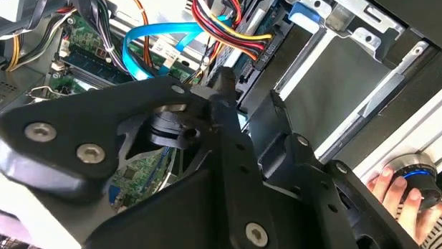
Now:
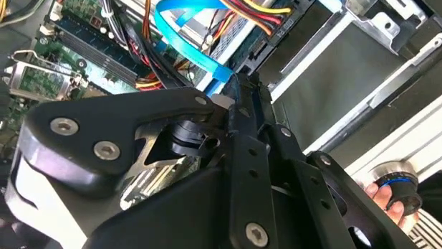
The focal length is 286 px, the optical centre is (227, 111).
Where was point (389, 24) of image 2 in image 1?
[369, 37]
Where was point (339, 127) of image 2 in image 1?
[336, 137]
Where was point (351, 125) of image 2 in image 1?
[345, 135]
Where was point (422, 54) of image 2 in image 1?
[405, 63]
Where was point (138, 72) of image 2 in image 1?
hidden
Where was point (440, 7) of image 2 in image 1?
[413, 20]
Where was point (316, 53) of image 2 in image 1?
[304, 70]
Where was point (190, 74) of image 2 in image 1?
hidden
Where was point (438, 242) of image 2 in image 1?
out of view
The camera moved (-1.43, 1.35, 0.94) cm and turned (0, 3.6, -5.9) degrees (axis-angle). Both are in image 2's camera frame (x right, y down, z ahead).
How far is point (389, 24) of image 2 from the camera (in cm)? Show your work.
Match in image 1: (369, 37)
Lens distortion: small
With the camera's turn undone = (369, 37) rotated by (0, -3.6, 5.9) degrees = (354, 53)
Disparity in x = 354 - 389 = -35 px
Pixels from centre = 354 - 227 = 127 px
Depth = (focal length · move right - pixels from centre · move ahead) / disparity = (286 · (-1.43) - 127 · 0.94) / (-35) = (-408.98 - 119.38) / (-35) = -528.36 / (-35) = 15.1 cm
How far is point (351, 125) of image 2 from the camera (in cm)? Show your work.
Match in image 1: (345, 135)
Lens distortion: small
With the camera's turn undone = (345, 135) rotated by (0, -3.6, 5.9) degrees = (322, 145)
Disparity in x = 322 - 351 = -29 px
Pixels from centre = 322 - 227 = 95 px
Depth = (focal length · move right - pixels from centre · move ahead) / disparity = (286 · (-1.43) - 95 · 0.94) / (-29) = (-408.98 - 89.3) / (-29) = -498.28 / (-29) = 17.2 cm
